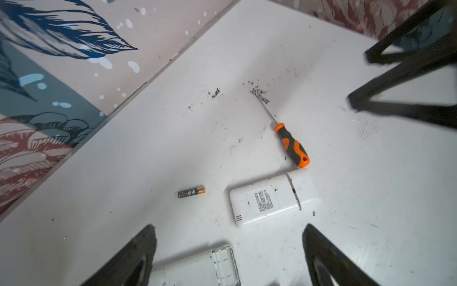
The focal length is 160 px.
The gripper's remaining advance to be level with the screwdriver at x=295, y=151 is 16.2 centimeters.
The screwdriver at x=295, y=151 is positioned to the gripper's right.
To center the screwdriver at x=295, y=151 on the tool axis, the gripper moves 11.3 centimeters to the right and 4.5 centimeters down.
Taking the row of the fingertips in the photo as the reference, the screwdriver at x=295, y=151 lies above it.
